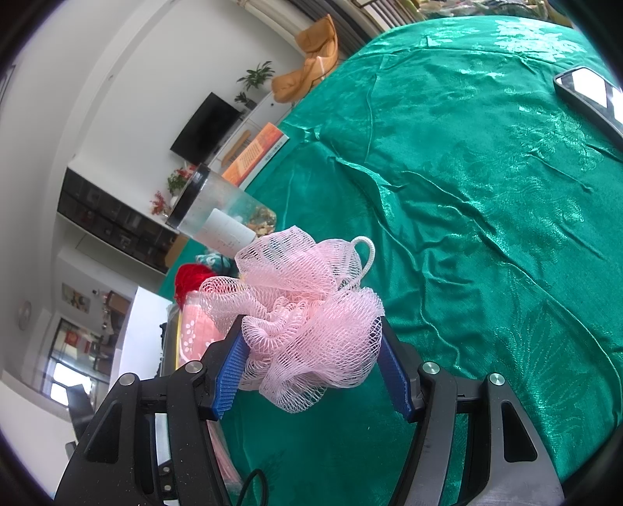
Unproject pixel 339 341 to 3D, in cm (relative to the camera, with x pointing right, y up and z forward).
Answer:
(1.4, -3.7, 10.1)

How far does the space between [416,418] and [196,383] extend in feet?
0.244

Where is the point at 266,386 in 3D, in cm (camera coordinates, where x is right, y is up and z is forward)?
(-2.2, -6.6, 11.1)

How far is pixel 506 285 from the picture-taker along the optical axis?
3.50 inches

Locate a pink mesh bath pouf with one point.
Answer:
(307,311)

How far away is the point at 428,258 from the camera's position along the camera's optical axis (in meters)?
0.129

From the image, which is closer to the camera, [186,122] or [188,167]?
[186,122]

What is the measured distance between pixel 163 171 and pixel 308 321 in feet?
10.934

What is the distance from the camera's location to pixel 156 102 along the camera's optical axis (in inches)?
78.66

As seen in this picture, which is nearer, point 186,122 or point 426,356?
point 426,356

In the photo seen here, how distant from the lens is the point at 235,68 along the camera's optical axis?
201.7 centimetres

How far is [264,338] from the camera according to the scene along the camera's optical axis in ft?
0.351

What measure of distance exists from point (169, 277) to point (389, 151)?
70.5cm

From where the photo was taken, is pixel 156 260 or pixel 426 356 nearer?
pixel 426 356

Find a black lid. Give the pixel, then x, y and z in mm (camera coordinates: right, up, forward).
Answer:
[187,195], at (-127, 66, 224)

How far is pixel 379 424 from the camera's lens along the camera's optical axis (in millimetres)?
104

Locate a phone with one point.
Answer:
(588, 93)

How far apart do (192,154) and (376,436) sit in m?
3.195

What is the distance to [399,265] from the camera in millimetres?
143

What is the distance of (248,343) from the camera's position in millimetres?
107
